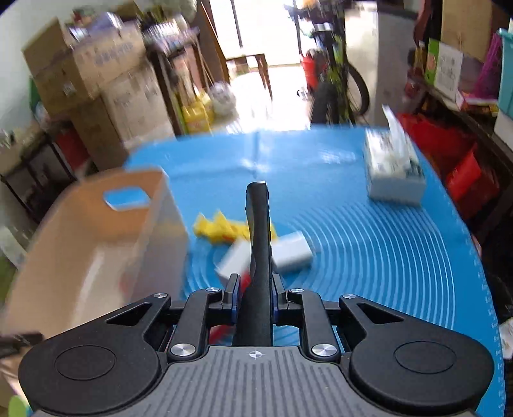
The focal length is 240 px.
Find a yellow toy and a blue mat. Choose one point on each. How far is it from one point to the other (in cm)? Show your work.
Yellow toy: pixel (221, 229), depth ≈ 31.4 cm
Blue mat: pixel (369, 244), depth ≈ 28.5 cm
Difference in the image plane ≈ 19.2 cm
Depth difference = 31.4 - 28.5 = 2.9 cm
Straight-line distance = √(difference in the image plane² + depth difference²) = √(19.2² + 2.9²) = 19.4 cm
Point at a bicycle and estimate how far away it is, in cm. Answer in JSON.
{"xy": [337, 74], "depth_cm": 76.3}
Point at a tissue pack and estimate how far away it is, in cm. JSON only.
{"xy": [393, 170], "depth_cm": 29.4}
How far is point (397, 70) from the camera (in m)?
0.93
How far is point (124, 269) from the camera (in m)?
0.31
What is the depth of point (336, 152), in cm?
42.0
